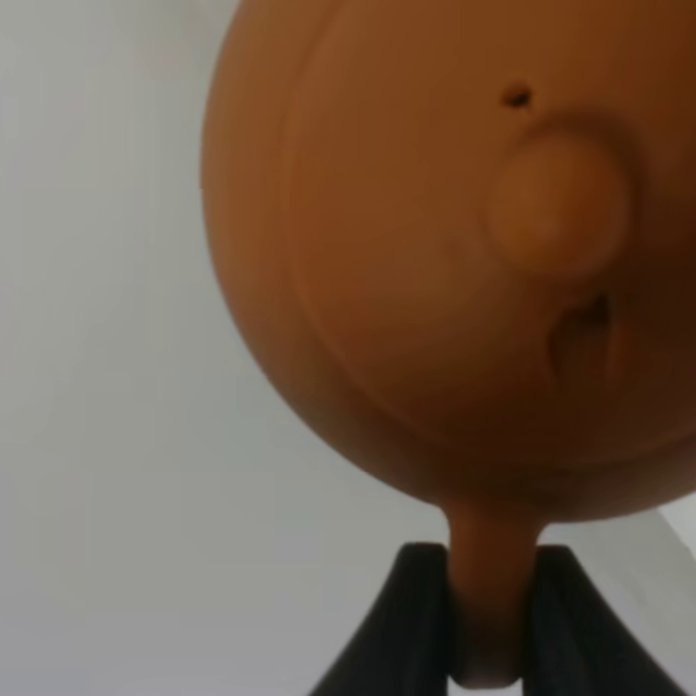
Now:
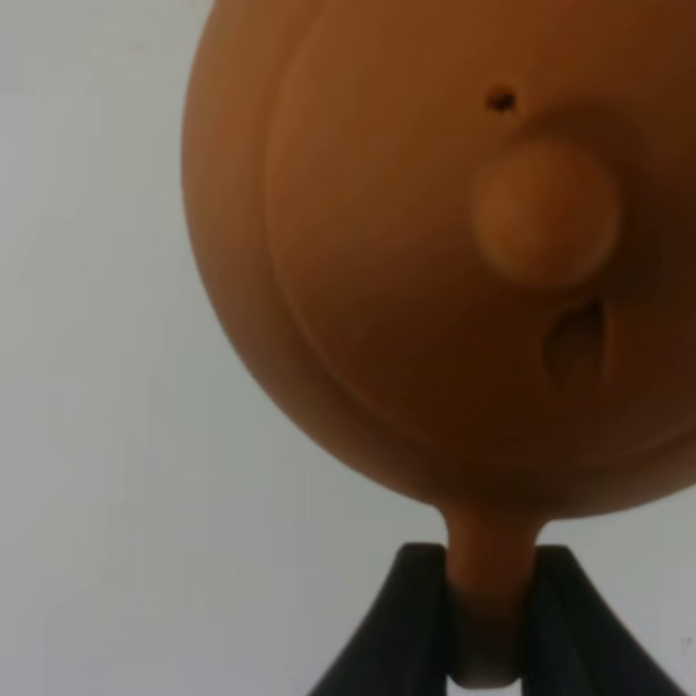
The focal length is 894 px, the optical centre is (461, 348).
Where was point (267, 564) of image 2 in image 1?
[24, 519]
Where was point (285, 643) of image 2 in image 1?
[26, 606]
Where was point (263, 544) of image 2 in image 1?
[24, 498]
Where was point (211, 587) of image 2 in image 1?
out of view
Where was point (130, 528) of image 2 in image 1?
out of view
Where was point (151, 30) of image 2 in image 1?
out of view
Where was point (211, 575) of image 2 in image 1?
out of view
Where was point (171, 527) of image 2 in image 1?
out of view
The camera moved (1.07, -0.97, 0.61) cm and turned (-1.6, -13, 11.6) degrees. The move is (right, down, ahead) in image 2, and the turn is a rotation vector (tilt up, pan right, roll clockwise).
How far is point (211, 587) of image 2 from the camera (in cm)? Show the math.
Same point in image 1: out of view, so can't triangulate
Estimated depth ≈ 38.8 cm
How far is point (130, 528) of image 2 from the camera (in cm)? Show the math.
Same point in image 1: out of view, so can't triangulate
Estimated depth ≈ 38.1 cm
